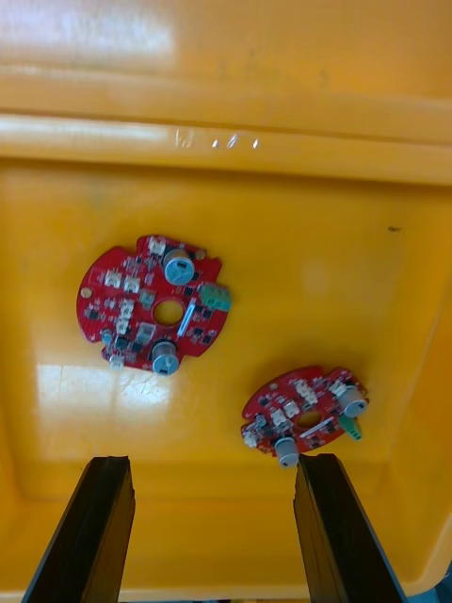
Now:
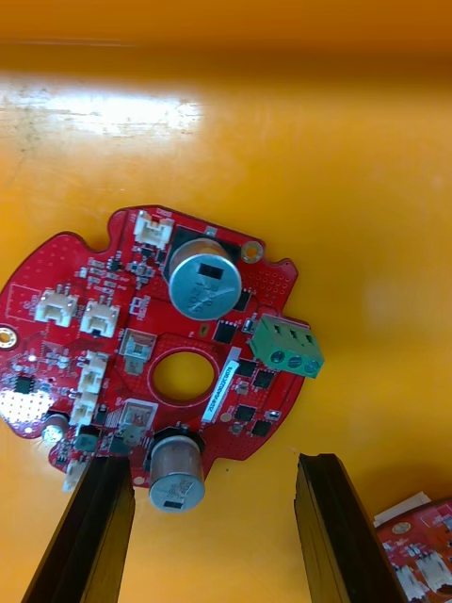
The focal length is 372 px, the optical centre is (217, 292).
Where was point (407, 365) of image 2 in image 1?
[276, 308]
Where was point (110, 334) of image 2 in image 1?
[136, 291]
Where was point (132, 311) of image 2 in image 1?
[145, 281]
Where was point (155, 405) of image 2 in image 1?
[155, 326]
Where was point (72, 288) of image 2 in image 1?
[119, 270]
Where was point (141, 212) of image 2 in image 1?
[152, 237]
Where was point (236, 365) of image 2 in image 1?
[193, 306]
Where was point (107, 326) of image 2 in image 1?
[136, 287]
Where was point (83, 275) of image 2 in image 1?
[124, 264]
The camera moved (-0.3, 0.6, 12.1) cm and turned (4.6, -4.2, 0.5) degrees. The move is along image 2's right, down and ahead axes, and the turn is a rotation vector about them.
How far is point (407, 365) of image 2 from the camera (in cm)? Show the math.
In image 1: (276, 308)
Lens distortion: small
With the camera's turn undone = (276, 308) rotated by (-4.6, 4.2, -0.5) degrees = (305, 338)
Disparity in x = 305 - 407 = -102 px
Pixels from centre = 305 - 217 = 88 px
Depth = (focal length × move right - pixels from centre × move ahead) / disparity = (372 × (-0.3) - 88 × 12.1) / (-102) = (-111.6 - 1064.8) / (-102) = -1176.4 / (-102) = 11.5 cm
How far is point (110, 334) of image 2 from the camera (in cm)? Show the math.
In image 1: (136, 291)
Lens distortion: small
With the camera's turn undone = (136, 291) rotated by (-4.6, 4.2, -0.5) degrees = (164, 321)
Disparity in x = 164 - 110 = 54 px
Pixels from centre = 164 - 217 = -53 px
Depth = (focal length × move right - pixels from centre × move ahead) / disparity = (372 × (-0.3) - (-53) × 12.1) / 54 = (-111.6 - (-641.3)) / 54 = 529.7 / 54 = 9.8 cm
